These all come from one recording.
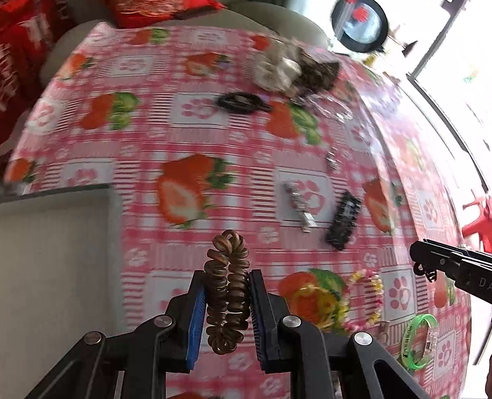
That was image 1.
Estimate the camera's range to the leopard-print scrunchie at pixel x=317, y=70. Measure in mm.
345 mm.

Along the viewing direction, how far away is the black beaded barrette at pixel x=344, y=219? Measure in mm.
251 mm.

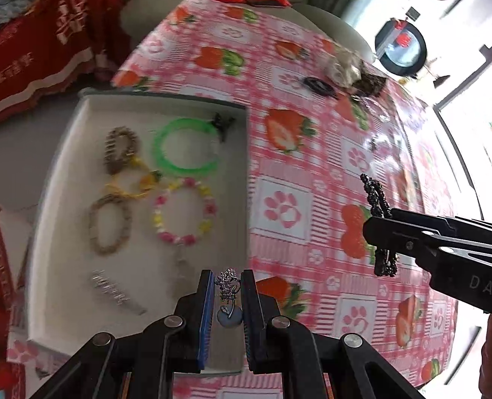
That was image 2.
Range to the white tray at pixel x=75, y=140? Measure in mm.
217 mm.

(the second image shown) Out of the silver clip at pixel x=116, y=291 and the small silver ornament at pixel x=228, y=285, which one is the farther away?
The silver clip.

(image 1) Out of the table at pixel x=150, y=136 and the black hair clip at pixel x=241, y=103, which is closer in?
The table.

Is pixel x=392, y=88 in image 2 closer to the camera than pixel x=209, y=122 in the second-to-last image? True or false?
False.

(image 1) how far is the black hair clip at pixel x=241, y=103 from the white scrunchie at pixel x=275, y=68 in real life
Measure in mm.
92 mm.

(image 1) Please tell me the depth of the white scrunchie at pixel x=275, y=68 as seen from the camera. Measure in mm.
320 mm.

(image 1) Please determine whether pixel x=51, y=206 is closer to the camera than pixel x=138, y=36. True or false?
True.

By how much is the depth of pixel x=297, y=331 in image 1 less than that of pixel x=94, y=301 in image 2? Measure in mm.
108 mm.

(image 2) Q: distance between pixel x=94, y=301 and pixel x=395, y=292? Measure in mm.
393 mm.

